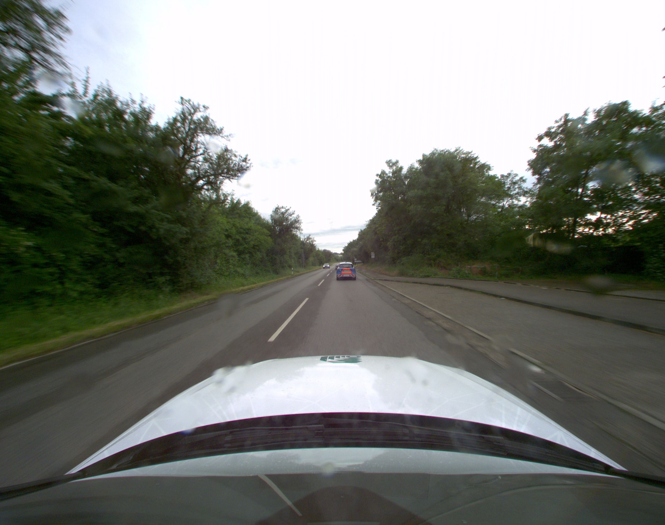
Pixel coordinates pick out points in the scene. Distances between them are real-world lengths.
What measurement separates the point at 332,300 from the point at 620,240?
19904mm

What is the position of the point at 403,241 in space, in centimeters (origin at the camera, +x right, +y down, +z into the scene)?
(675, -195, 2520)

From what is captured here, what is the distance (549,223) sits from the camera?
1564 centimetres

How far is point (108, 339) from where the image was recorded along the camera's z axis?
236 inches

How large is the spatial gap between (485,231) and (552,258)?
4962mm

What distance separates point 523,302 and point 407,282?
899 centimetres

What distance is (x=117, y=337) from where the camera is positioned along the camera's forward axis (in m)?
6.05

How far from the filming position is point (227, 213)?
99.6ft

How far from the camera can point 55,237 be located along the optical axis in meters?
8.89

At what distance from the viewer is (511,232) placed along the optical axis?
62.5 ft

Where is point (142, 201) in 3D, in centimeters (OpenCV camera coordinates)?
(-961, -289, 1228)

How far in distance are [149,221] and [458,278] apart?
17.0m

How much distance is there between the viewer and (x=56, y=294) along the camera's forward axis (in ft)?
28.1

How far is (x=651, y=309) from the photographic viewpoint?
572 cm

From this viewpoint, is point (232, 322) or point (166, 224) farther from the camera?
point (166, 224)

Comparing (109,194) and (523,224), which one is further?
(523,224)

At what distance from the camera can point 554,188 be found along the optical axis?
1436cm

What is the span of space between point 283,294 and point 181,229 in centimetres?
566

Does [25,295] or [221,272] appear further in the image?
[221,272]

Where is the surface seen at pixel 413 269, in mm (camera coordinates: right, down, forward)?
(6428, 667, 20952)

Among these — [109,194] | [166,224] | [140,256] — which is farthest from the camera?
[140,256]

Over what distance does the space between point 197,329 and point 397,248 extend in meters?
23.9

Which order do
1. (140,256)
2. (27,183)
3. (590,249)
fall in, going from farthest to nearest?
(590,249) → (140,256) → (27,183)
